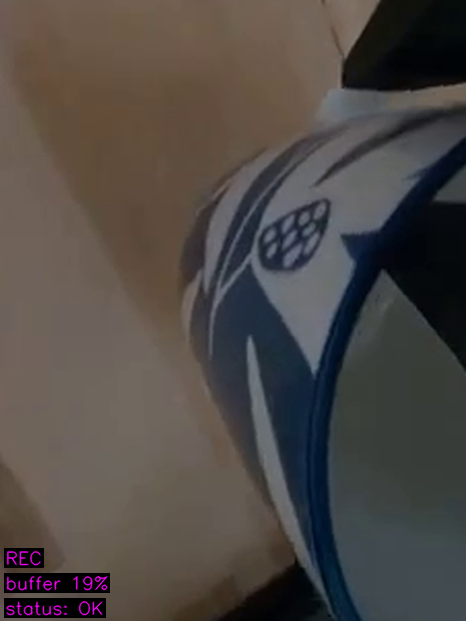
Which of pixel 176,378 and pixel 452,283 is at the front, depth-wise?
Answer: pixel 452,283
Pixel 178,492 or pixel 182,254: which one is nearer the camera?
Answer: pixel 182,254
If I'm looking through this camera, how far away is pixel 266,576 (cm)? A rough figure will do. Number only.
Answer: 20
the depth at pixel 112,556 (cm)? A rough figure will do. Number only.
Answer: 18
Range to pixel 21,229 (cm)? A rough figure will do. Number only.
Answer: 16
